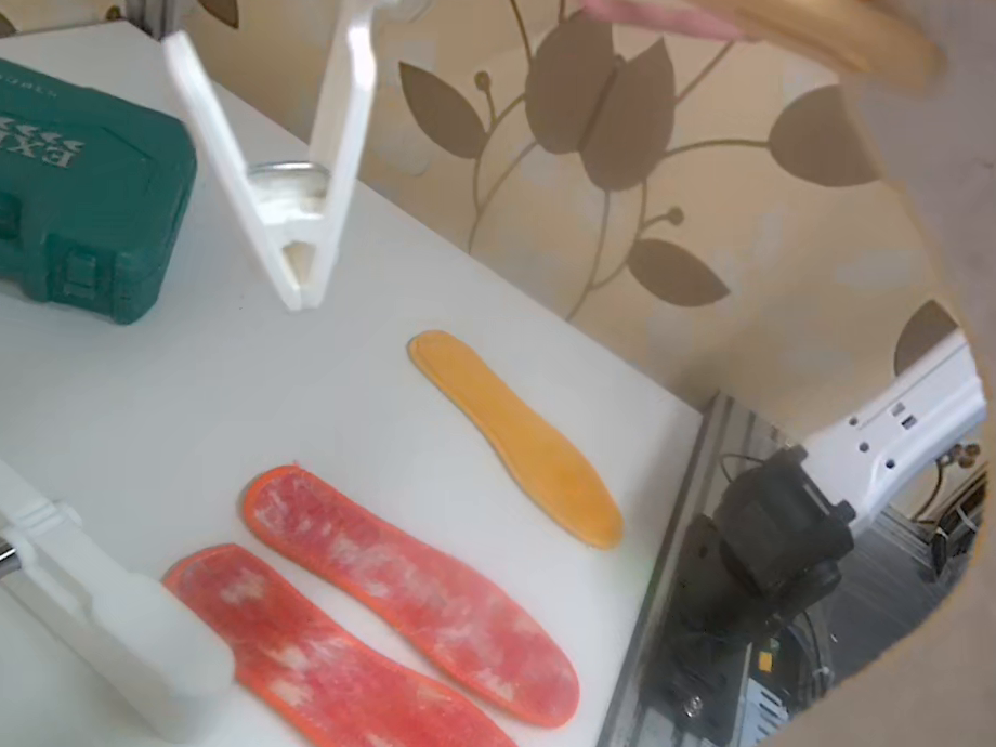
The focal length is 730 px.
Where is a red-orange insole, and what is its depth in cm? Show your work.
Pixel: (443, 605)
Edges: (260, 476), (576, 706)
Apparent span = sqrt((576 - 260)^2 + (706 - 476)^2) = 391 px
Physical span: about 24.5 cm
Depth = focal length * physical span / apparent span = 730 * 24.5 / 391 = 45.7 cm
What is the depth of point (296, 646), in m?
0.403
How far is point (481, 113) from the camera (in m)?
0.748
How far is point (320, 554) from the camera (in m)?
0.449
